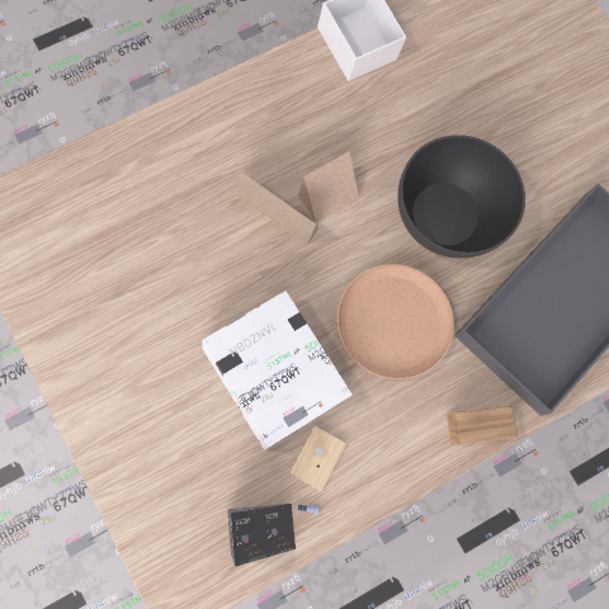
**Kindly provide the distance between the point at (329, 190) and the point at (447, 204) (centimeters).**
18.1cm

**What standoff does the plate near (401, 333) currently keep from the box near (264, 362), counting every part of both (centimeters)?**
3.6cm

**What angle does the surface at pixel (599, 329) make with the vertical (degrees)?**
90°

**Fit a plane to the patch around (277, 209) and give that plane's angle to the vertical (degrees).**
0°

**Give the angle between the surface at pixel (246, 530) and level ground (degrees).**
61°

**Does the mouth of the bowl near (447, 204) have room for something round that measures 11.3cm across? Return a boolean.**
True

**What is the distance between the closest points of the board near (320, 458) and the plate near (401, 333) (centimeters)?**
10.0cm

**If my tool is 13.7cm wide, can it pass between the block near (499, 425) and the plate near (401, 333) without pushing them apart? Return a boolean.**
False

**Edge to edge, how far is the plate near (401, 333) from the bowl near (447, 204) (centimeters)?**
3.2cm

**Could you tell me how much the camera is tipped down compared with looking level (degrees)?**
75°

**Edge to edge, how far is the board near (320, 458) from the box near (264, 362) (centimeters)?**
0.8cm

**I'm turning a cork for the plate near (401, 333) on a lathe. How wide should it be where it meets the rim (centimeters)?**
16.0cm

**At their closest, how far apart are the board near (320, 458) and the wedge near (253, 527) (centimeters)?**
3.3cm

